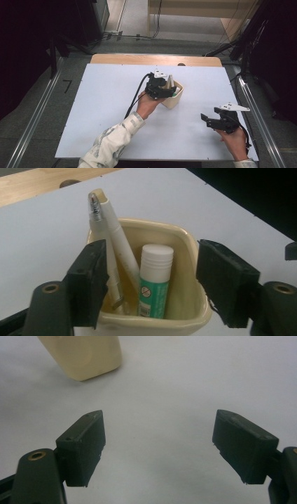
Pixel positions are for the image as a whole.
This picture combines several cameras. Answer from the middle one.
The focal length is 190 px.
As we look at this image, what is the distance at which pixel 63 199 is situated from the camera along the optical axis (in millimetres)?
296

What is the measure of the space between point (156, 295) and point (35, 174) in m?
0.344

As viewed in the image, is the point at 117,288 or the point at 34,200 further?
the point at 34,200

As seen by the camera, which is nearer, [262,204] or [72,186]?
[72,186]

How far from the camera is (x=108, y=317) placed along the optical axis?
0.328 feet

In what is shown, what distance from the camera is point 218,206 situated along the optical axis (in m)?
0.394

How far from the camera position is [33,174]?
1.128 ft

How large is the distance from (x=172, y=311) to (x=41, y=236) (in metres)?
0.195

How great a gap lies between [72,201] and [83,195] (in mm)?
24

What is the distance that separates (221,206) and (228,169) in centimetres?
14.8

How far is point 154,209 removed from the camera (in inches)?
13.32

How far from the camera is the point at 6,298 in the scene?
18.7cm

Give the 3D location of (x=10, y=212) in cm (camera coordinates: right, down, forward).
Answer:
(-19.6, -5.7, 25.3)

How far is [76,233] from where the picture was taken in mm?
262

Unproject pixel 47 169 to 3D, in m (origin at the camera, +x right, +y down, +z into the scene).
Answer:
(-0.202, -0.166, 0.364)

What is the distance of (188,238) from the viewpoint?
0.499ft

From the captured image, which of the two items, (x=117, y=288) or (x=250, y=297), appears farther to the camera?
(x=117, y=288)
